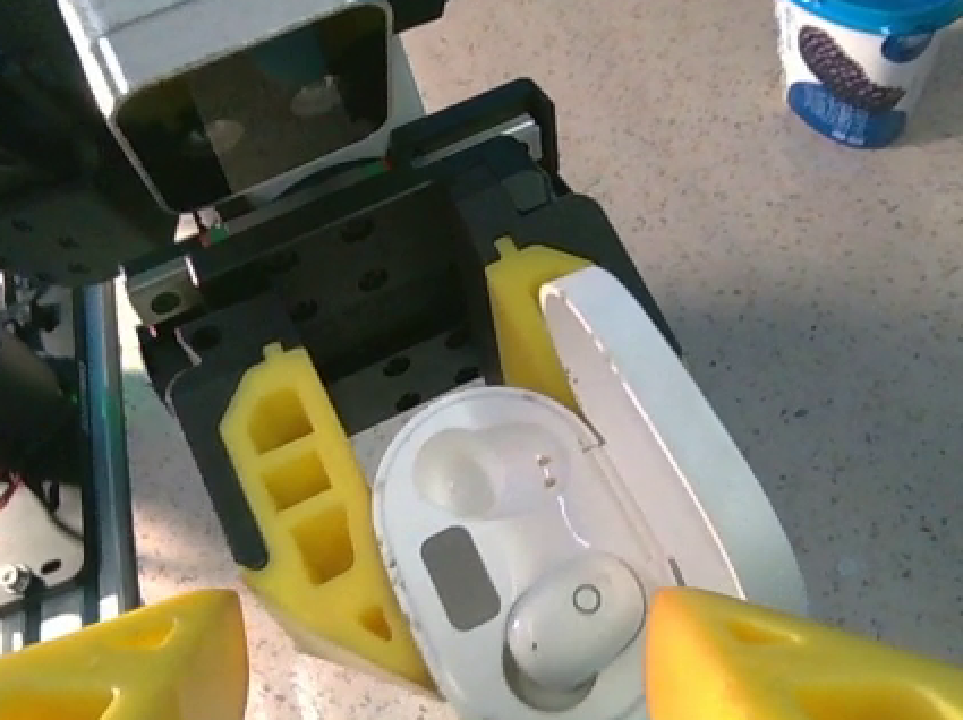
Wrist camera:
Q1. Judging by the picture, is the seated earbud right of the gripper or left of it?
A1. right

Q2. Is it true that advancing the gripper 0.01m would make its fingertips overshoot the seated earbud?
A2. No.

Q3. Going from the case near column 474, row 535 to the seated earbud near column 576, row 626, what are the camera-frame left/right, up/down and forward/back distances? Answer in meters. Count left and up and forward as positive.
A3. -0.014, -0.010, -0.013

